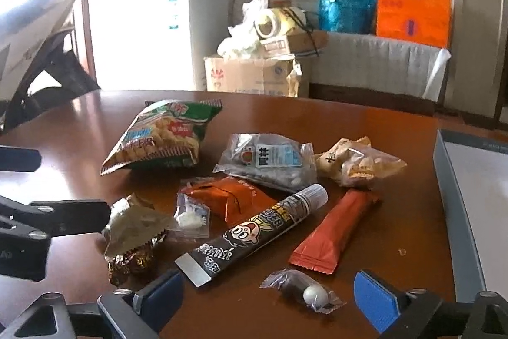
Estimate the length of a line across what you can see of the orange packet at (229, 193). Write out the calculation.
Physical size ~ 3.8 cm
Opposite edges: (215, 214), (241, 179)
Size in pixels = sqrt((241 - 215)**2 + (214 - 179)**2) = 44 px
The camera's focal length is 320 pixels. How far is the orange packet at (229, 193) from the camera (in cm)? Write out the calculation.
Distance from the camera = focal length * physical size / size in pixels = 320 * 3.8 / 44 = 27.6 cm
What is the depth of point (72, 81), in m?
1.110
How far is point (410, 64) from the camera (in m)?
1.538
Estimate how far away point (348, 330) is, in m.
0.172
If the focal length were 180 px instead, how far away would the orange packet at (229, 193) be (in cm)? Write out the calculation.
Distance from the camera = focal length * physical size / size in pixels = 180 * 3.8 / 44 = 15.5 cm
